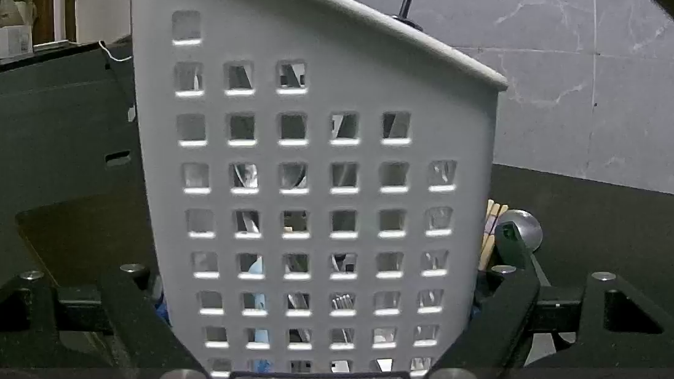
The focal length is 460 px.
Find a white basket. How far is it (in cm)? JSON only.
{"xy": [315, 92], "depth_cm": 8.8}
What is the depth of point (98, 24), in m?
1.409
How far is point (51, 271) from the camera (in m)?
0.273
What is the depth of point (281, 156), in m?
0.093
